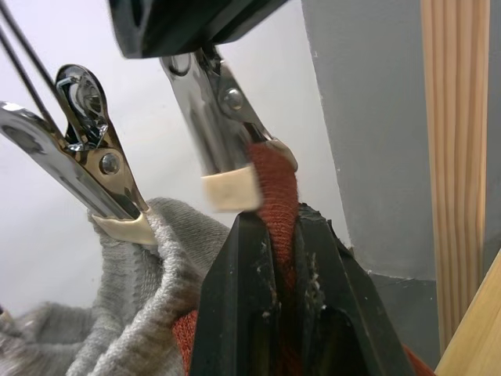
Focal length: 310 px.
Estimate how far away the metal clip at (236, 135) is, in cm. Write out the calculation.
Actual size: about 4.4 cm
Edges: (205, 47), (261, 203)
Size in pixels = sqrt((261 - 205)^2 + (203 - 47)^2) = 166 px
Distance from the camera = focal length * actual size / size in pixels = 310 * 4.4 / 166 = 8.2 cm
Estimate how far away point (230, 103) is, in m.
0.084
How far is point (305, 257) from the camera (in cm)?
6.8
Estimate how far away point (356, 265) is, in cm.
7.1
